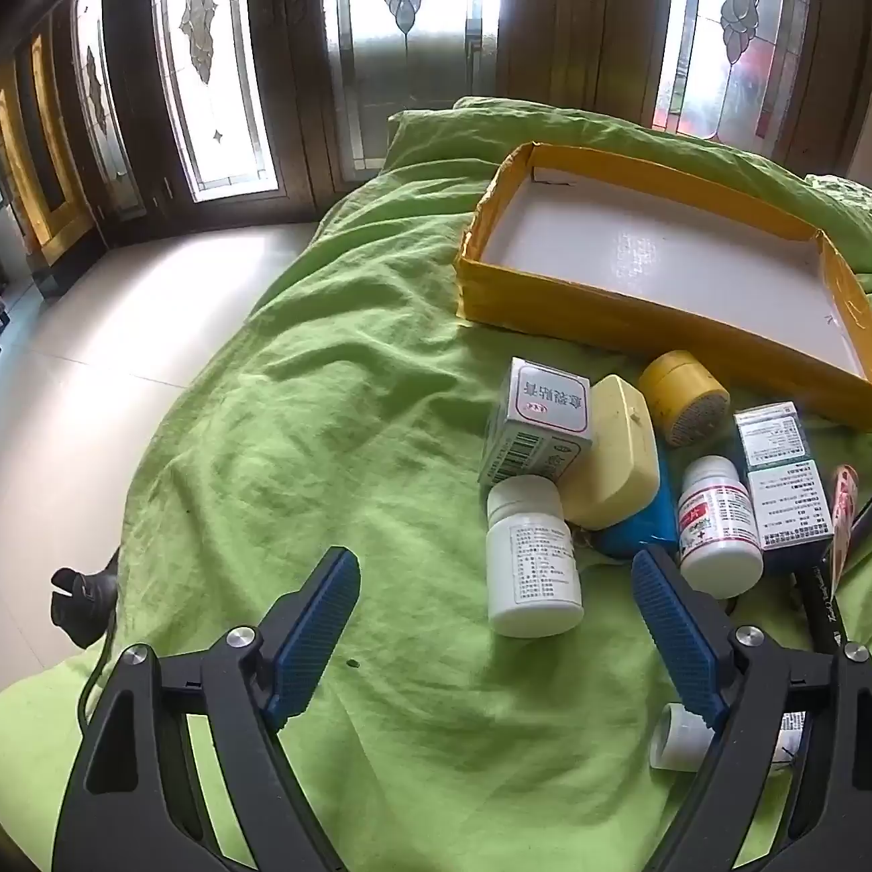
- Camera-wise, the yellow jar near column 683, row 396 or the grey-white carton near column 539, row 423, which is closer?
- the grey-white carton
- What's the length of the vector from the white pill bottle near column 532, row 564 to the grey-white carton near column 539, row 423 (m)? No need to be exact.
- 0.05 metres
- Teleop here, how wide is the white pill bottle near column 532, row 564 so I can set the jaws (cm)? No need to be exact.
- 3 centimetres
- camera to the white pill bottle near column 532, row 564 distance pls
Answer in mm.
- 134 millimetres
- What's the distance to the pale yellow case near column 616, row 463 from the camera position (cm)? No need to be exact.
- 15 centimetres
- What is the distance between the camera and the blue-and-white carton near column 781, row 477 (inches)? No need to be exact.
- 6 inches
